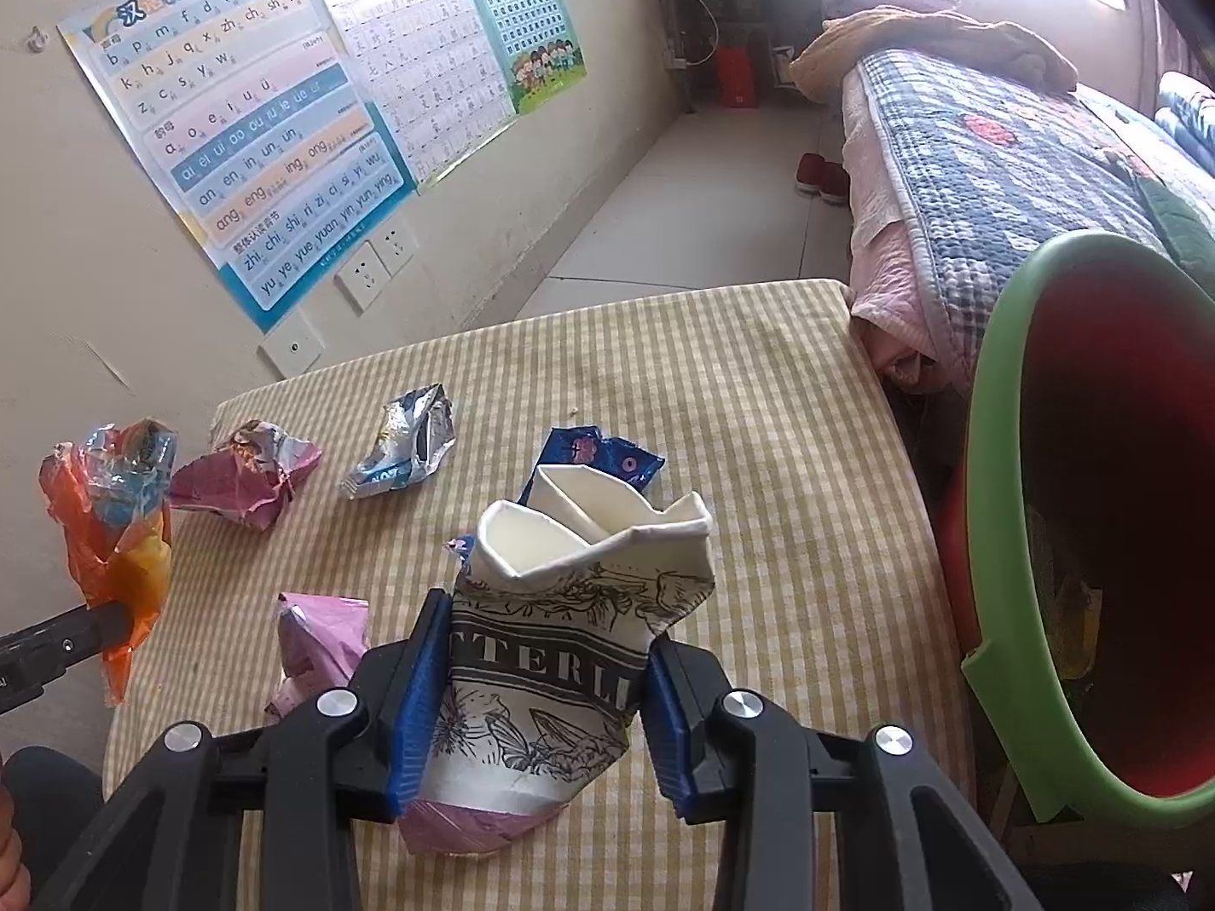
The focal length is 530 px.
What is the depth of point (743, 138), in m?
1.461
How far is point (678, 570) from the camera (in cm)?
9.5
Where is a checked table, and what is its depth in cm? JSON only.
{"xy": [749, 381], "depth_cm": 29.1}
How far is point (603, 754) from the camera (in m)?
0.097
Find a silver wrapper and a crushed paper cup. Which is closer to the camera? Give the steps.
Silver wrapper: pixel (404, 441), depth ≈ 29.9 cm
Crushed paper cup: pixel (579, 628), depth ≈ 9.6 cm
Compare the depths: 9.6 < 29.9
Answer: crushed paper cup
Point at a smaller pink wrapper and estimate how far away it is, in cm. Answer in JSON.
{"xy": [323, 637], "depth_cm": 16.8}
